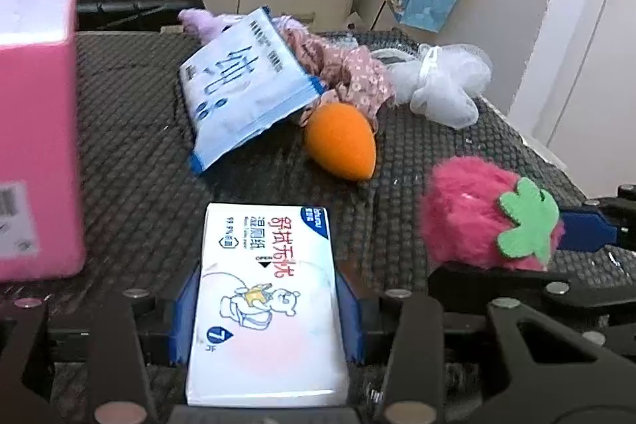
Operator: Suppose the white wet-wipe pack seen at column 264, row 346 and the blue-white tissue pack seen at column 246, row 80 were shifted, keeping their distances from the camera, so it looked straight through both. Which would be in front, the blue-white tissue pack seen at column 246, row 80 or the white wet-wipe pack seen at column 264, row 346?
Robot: the white wet-wipe pack
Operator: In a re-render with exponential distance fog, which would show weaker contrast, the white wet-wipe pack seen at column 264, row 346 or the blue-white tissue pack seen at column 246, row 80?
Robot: the blue-white tissue pack
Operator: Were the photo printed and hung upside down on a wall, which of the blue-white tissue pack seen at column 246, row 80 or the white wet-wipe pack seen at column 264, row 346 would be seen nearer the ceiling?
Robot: the white wet-wipe pack
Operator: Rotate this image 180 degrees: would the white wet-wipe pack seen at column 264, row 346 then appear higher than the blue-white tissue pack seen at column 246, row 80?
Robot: yes
